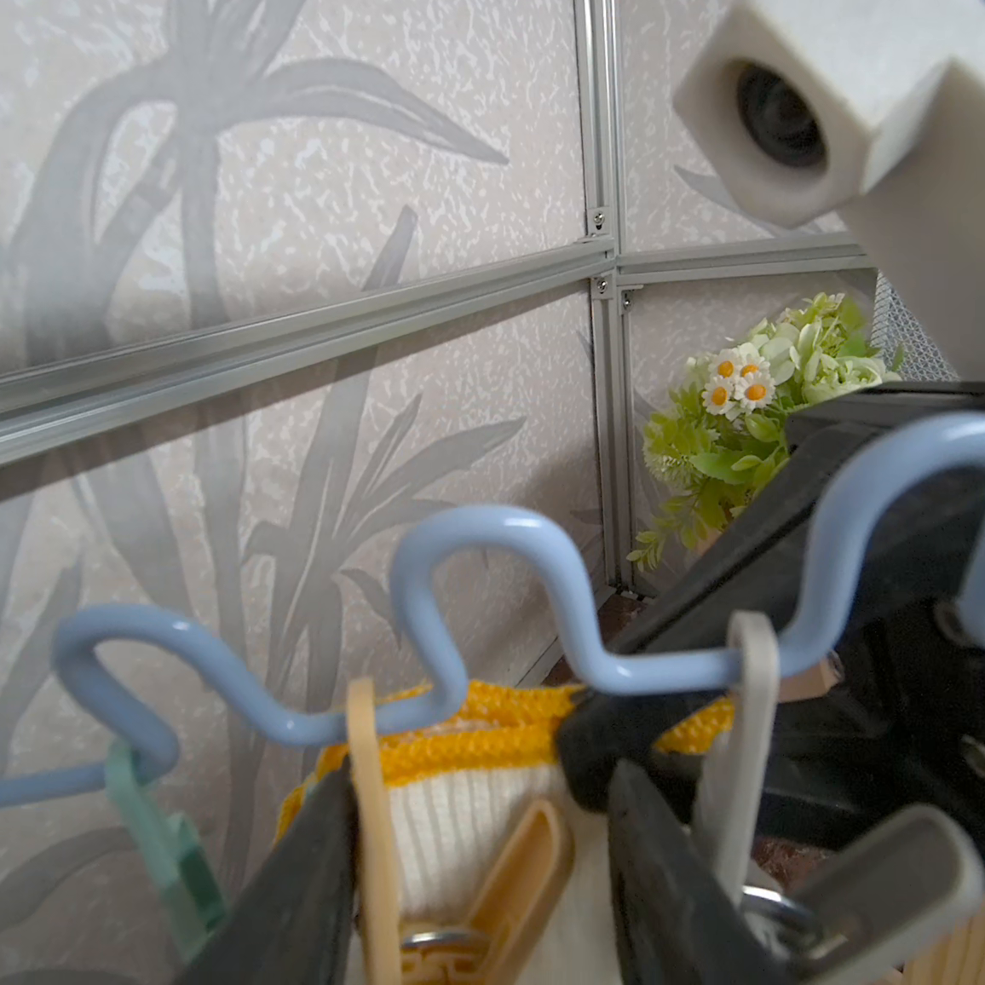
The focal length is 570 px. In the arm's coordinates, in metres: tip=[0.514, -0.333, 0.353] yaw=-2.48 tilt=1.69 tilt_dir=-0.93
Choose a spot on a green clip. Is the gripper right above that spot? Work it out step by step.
Green clip: pixel (164, 833)
Spot straight below the gripper: (485, 810)
Gap right in the image: about -0.044 m
Gap up in the image: about -0.011 m
Image right, in the arm's axes = (cos(yaw), sin(yaw)) = (cos(-2.48), sin(-2.48)) = (-0.789, -0.614)
Image up, in the arm's axes = (-sin(yaw), cos(yaw)) = (0.614, -0.789)
Move = gap right * image right + gap up * image up = -0.044 * (-0.789, -0.614) + (-0.011) * (0.614, -0.789) = (0.028, 0.036) m
Goal = tip + move = (0.514, -0.333) + (0.028, 0.036) = (0.542, -0.297) m
Length of the move = sqrt(0.028^2 + 0.036^2) = 0.046 m
Lined up (within 0.02 m)? 0.046 >= 0.02, so no
